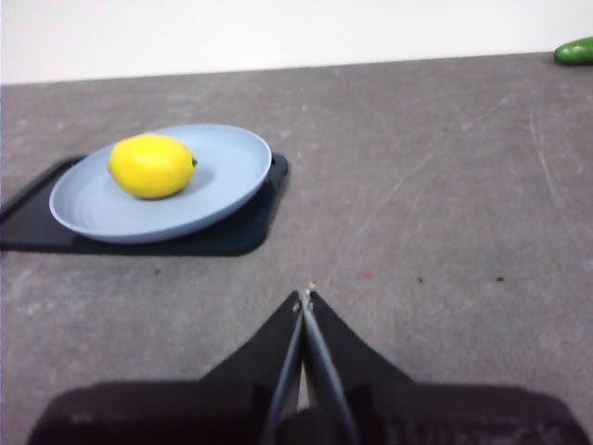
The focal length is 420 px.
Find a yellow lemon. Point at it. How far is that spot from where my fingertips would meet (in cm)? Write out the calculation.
Where the fingertips would meet: pixel (307, 321), depth ≈ 12.3 cm
Yellow lemon: pixel (150, 166), depth ≈ 36.2 cm
Forward = object depth - fingertip depth = 36.2 - 12.3 = 23.9 cm
Right of the fingertips ≈ -13.3 cm
Down from the fingertips ≈ -7.7 cm
Distance = sqrt(forward^2 + right^2 + down^2) = sqrt(23.9^2 + (-13.3)^2 + (-7.7)^2) = 28.4 cm
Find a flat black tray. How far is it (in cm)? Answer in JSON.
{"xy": [28, 223], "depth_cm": 38.5}
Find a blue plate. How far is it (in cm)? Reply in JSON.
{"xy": [223, 181], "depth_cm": 40.6}
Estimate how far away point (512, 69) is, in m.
0.633
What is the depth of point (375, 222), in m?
0.351
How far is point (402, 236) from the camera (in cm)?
33.2
